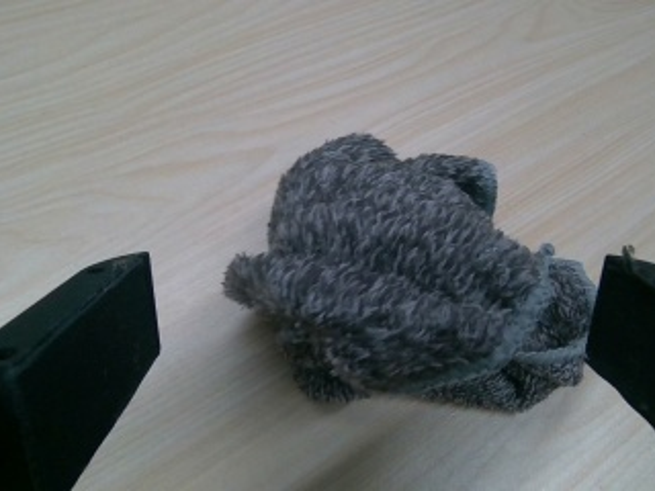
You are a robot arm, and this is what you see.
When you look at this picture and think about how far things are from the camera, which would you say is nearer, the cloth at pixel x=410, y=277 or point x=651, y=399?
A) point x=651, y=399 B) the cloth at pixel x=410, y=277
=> A
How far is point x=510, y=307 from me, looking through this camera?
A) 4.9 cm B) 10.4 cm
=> B
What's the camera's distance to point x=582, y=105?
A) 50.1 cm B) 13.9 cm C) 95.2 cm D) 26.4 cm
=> D
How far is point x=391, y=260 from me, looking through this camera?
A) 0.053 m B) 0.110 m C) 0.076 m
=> B
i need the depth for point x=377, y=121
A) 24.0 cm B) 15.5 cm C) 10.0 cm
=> A
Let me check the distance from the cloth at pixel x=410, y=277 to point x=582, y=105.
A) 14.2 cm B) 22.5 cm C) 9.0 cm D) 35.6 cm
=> B
